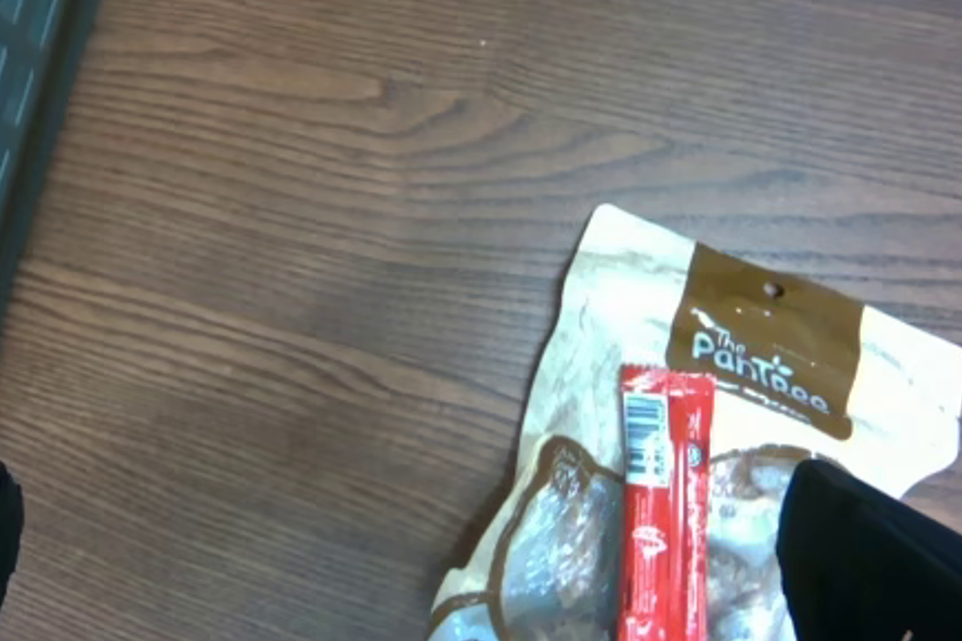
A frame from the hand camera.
lateral gap from the gripper to the tan snack bag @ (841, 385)	Right 7 inches
fingertip plane to the tan snack bag	6 inches
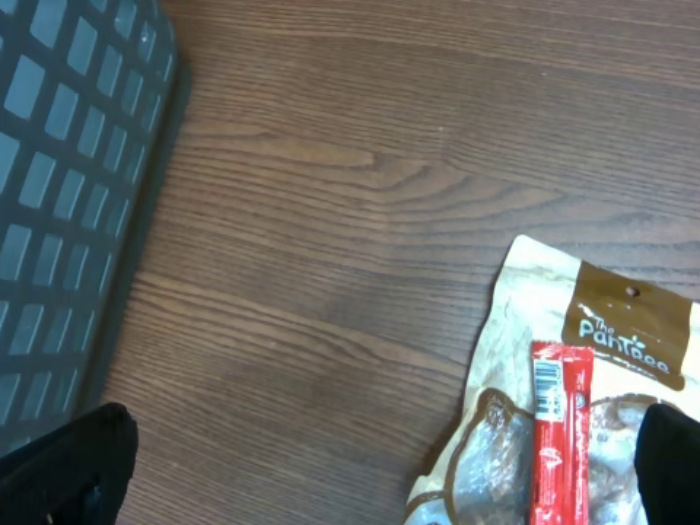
lateral gap from the gripper to the tan snack bag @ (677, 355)	Right 7 inches
fingertip plane to the tan snack bag	6 inches
